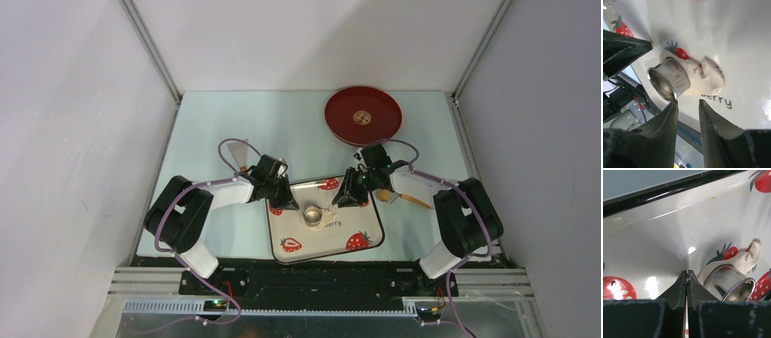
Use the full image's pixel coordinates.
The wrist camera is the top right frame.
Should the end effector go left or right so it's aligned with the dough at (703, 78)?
right

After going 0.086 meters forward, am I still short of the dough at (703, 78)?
no

